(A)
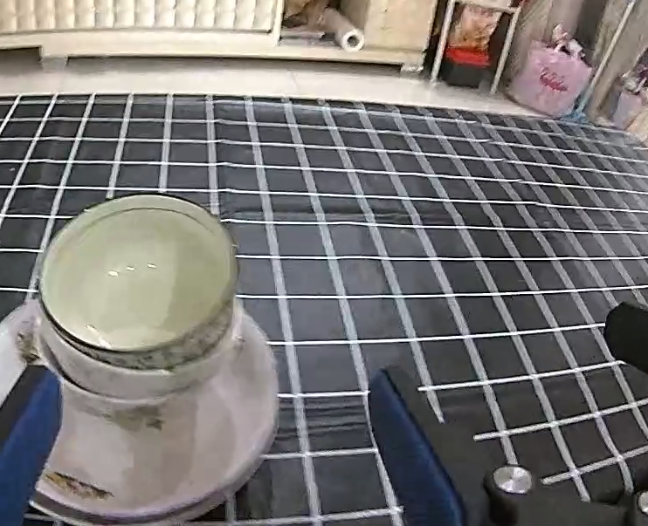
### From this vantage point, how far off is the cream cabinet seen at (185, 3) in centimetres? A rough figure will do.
156

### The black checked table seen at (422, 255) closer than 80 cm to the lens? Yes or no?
yes

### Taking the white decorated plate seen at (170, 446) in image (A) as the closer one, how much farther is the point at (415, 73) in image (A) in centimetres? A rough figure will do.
171

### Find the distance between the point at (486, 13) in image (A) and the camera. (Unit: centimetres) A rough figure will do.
181

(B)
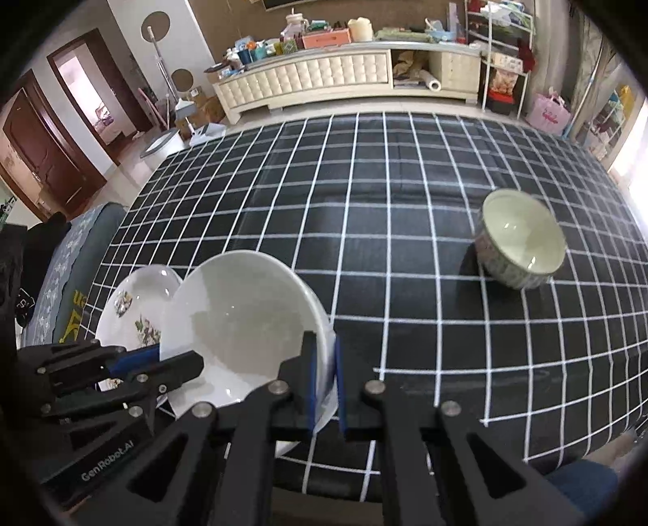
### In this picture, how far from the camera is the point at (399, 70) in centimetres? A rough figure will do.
115

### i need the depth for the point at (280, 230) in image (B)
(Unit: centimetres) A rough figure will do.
30

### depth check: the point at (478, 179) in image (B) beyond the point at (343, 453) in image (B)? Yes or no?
yes

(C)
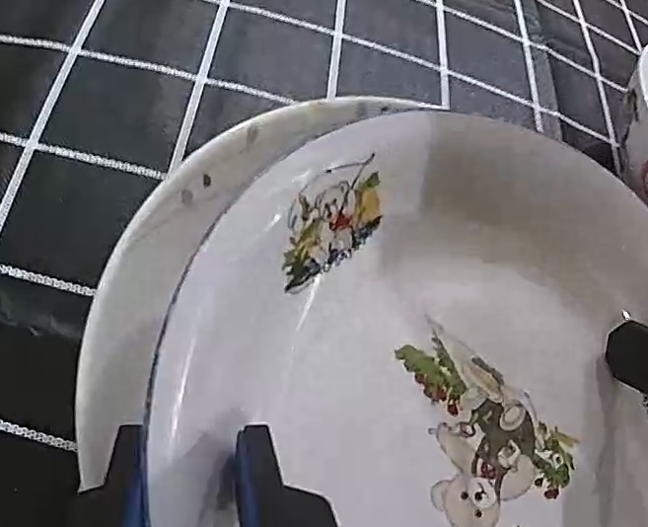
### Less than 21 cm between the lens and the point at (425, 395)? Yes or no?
yes

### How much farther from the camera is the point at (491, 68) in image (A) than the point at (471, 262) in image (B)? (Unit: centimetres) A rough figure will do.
177

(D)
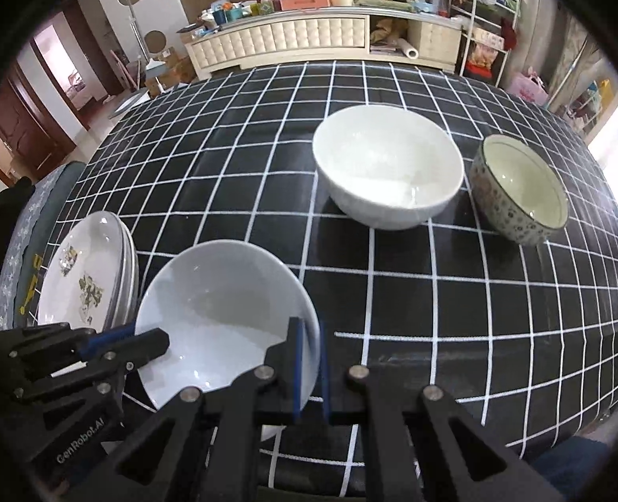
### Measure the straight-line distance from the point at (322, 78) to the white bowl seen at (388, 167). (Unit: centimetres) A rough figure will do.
23

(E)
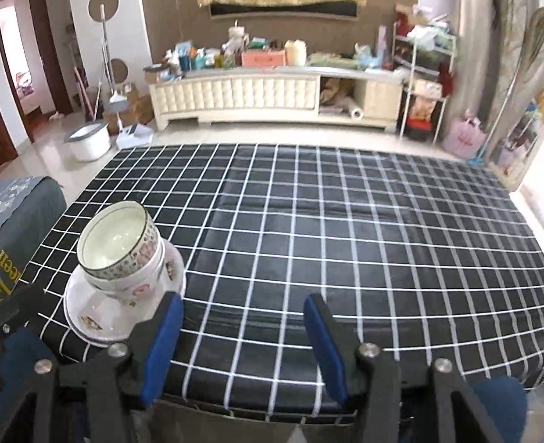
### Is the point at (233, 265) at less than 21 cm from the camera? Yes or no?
no

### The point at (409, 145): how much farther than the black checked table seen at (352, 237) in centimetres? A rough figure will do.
120

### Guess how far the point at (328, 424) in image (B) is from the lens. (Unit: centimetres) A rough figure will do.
18

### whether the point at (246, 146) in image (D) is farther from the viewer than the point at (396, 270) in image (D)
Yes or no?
yes

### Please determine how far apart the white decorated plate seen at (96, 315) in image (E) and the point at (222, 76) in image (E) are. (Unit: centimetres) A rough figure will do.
160

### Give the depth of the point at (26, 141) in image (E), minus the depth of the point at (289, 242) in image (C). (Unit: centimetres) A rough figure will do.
176

